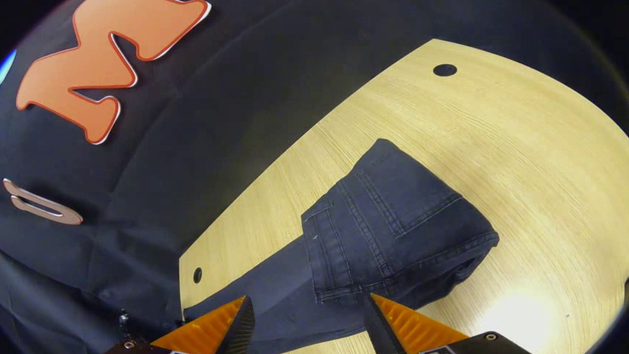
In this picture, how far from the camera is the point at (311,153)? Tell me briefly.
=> 508 millimeters, roughly.
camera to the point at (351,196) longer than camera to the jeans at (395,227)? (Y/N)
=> Y.
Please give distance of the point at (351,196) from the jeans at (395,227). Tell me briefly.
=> 82 millimeters or so.
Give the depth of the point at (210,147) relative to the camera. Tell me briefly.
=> About 470 millimeters.
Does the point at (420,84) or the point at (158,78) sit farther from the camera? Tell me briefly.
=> It would be the point at (420,84).
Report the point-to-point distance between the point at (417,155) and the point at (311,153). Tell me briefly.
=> Around 238 millimeters, point to point.
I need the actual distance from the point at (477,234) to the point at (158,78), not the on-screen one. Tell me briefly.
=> About 533 millimeters.
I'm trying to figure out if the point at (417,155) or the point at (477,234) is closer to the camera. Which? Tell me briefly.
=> The point at (477,234).
